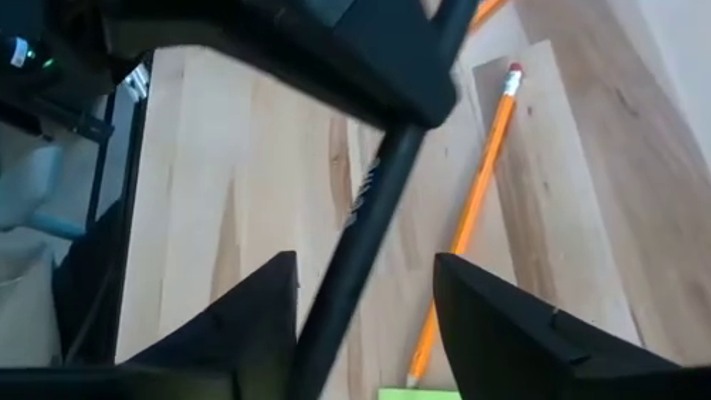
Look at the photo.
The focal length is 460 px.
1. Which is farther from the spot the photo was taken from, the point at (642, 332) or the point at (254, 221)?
point at (254, 221)
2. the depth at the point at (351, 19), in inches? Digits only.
3.6
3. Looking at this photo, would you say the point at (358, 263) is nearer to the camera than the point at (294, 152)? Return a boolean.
True
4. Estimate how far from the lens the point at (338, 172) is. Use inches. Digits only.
12.1
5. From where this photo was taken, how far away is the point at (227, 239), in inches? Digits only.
13.4
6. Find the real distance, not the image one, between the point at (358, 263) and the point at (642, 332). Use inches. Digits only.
6.2
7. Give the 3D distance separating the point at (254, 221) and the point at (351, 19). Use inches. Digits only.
10.1
